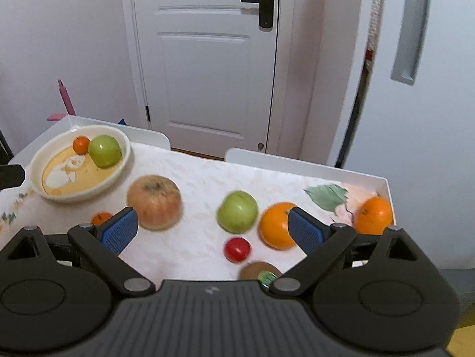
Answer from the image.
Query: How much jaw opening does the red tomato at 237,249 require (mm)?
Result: 32 millimetres
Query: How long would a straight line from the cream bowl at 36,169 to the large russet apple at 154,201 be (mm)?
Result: 273 millimetres
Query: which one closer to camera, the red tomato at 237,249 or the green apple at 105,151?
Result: the red tomato
